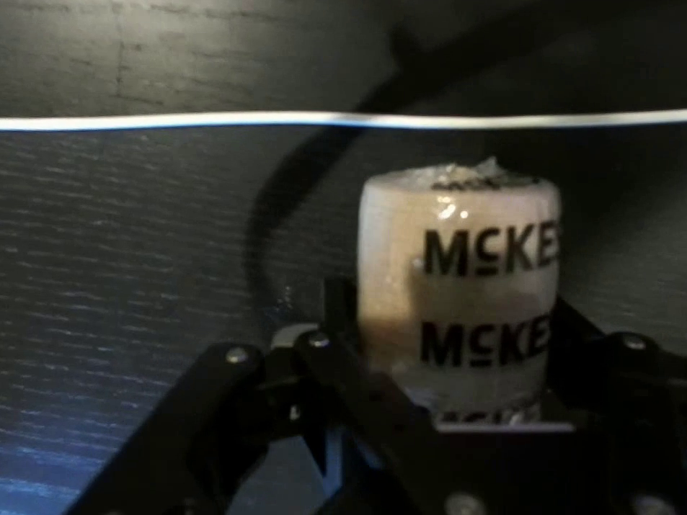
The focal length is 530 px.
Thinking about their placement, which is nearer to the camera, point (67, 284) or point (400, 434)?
point (400, 434)

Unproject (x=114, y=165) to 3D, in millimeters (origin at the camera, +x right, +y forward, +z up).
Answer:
(-72, 166, 29)

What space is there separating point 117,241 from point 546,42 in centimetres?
14.5

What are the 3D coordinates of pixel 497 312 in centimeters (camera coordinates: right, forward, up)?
(3.7, 12.6, -1.3)

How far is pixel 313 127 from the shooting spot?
16.1 cm

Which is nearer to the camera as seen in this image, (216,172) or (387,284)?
(387,284)

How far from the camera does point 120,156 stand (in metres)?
0.165

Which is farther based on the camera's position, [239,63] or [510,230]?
[239,63]

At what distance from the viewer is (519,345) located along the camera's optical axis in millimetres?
130

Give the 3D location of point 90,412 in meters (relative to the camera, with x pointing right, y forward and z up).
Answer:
(-0.089, 0.186, -0.055)

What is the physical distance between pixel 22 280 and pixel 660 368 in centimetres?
18.7

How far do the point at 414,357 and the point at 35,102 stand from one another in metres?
0.138

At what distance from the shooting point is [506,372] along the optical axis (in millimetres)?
131

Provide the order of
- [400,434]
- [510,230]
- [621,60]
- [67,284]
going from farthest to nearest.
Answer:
1. [67,284]
2. [621,60]
3. [510,230]
4. [400,434]

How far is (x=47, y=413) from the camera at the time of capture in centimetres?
18.7

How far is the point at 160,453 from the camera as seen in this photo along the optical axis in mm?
86

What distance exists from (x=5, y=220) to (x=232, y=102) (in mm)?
85

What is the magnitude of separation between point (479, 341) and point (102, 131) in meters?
0.128

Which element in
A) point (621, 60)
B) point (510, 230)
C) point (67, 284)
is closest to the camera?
point (510, 230)

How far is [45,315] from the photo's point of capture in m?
0.178

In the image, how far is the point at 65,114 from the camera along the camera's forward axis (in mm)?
163

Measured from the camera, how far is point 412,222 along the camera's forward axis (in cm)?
12.4

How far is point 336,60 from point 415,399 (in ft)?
0.325
